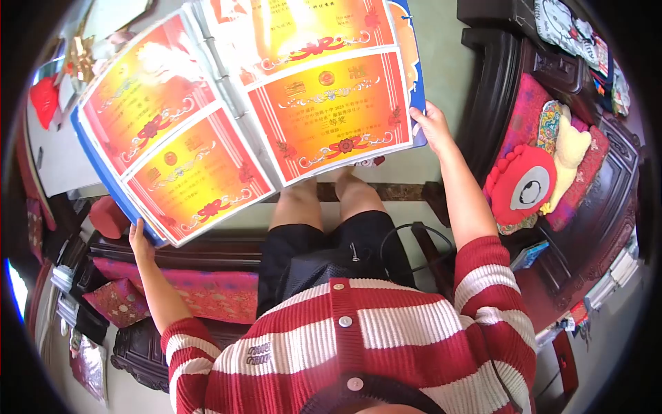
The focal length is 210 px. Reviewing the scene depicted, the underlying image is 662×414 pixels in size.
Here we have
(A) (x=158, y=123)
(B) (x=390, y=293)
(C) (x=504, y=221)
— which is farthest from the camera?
(C) (x=504, y=221)

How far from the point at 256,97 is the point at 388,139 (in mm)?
273

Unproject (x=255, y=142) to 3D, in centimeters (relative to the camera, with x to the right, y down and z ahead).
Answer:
(-14.0, -12.6, 36.1)

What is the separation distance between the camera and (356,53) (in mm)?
293

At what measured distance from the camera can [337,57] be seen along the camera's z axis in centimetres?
29.6

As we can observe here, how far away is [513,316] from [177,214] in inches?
23.63

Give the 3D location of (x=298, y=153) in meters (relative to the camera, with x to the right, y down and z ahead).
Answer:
(-0.065, -0.114, 0.403)

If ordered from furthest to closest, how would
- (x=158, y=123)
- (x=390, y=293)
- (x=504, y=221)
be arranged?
(x=504, y=221) > (x=158, y=123) > (x=390, y=293)

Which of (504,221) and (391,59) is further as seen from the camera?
(504,221)

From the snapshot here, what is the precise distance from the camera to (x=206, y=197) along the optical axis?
383 millimetres

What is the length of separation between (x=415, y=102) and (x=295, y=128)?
0.25 m

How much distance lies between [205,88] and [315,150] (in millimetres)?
244

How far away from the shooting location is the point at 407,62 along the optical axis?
1.012 ft

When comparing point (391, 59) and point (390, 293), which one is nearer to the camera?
point (390, 293)

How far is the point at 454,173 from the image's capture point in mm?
350

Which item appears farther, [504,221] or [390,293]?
[504,221]

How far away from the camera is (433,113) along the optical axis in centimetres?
36.1

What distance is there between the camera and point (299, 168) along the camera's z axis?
42.1 cm

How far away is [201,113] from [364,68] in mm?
296

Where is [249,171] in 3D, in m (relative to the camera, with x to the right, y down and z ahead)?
(-0.157, -0.076, 0.383)

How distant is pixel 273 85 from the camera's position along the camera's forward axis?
312mm

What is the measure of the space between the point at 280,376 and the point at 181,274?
2.850 ft

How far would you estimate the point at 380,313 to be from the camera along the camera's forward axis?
19.8cm
